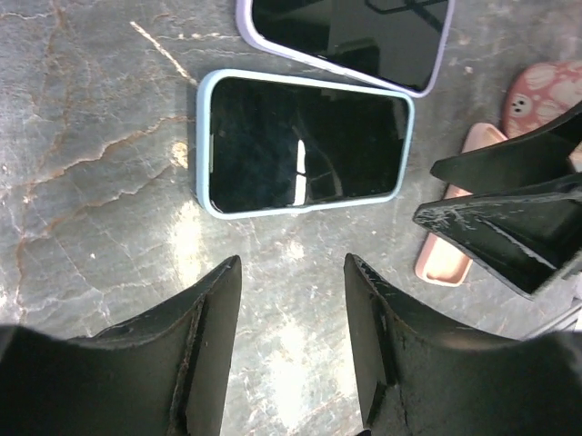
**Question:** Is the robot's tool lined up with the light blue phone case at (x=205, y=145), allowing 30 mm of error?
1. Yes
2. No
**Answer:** 2.

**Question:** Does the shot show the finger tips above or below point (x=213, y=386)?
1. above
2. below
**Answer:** 1.

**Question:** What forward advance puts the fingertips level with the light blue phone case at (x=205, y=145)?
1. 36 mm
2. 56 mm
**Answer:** 2.

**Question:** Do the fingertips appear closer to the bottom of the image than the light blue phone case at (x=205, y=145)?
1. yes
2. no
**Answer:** 1.

